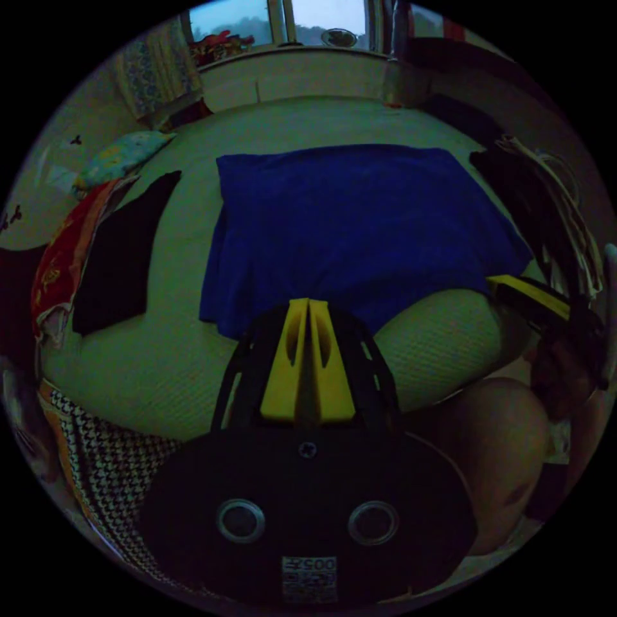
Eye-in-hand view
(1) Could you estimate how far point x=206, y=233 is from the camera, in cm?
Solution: About 30.9 cm.
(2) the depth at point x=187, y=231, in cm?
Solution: Around 31.7 cm.
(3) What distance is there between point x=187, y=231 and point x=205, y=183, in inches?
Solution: About 7.6 in, straight-line.
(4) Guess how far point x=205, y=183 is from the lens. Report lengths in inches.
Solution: Around 14.7 in.
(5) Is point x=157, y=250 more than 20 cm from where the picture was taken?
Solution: yep
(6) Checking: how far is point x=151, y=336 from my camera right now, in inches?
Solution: It's 10.3 in away.
